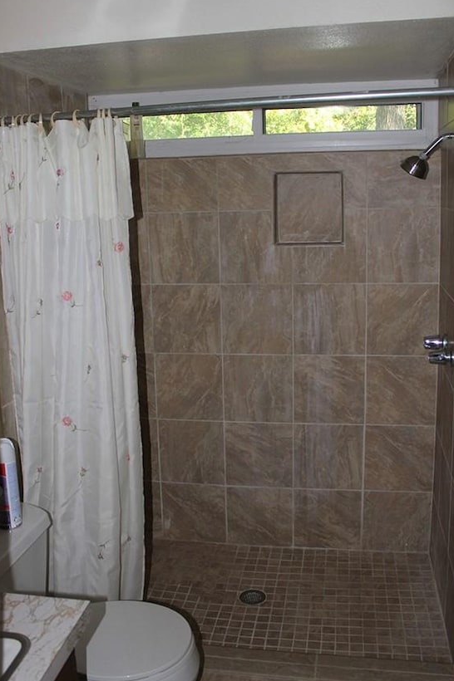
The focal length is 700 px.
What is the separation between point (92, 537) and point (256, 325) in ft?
3.72

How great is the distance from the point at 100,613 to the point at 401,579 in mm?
1368

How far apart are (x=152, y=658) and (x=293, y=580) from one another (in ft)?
3.64

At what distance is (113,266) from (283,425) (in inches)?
48.1

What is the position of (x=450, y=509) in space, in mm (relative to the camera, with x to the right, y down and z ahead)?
(808, 612, 2512)

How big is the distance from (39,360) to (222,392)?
3.34 ft

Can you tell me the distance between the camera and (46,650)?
4.49 feet

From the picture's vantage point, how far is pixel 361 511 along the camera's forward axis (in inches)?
122

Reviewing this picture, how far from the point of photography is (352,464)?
3072mm

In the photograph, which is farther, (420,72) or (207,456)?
(207,456)

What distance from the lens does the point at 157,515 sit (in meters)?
3.29

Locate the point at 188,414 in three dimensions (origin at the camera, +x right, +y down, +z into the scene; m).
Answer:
(-0.18, 0.34, 3.16)

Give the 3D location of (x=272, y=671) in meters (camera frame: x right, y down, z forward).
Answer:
(0.15, 1.12, 2.36)

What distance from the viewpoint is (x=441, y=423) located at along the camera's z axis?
276 cm

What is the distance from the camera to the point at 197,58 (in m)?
2.34

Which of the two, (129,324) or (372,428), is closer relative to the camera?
(129,324)

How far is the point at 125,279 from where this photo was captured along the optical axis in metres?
2.25

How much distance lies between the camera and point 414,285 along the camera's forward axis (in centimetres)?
287

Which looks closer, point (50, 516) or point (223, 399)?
point (50, 516)

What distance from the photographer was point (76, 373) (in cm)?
229

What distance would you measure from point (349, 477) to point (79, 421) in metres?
1.33
